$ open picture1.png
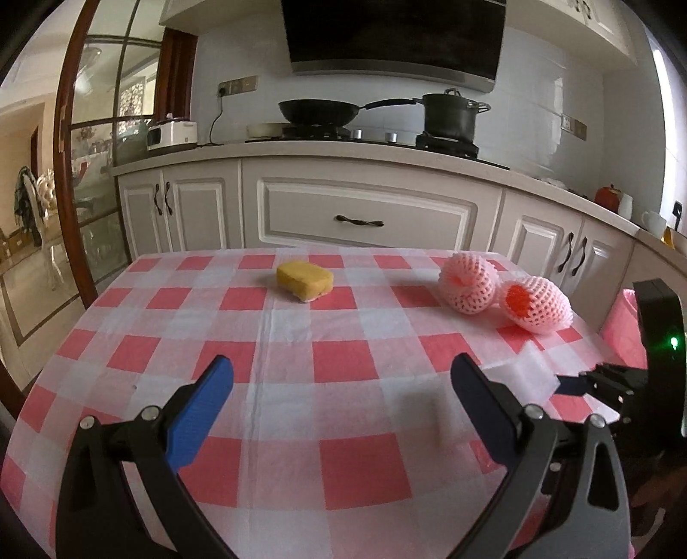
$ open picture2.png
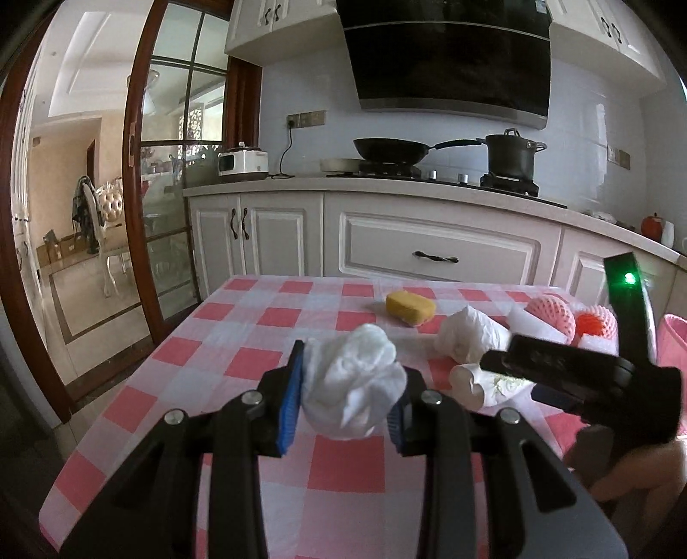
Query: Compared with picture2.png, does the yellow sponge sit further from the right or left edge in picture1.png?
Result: right
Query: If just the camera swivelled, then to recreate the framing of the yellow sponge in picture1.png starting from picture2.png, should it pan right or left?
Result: right
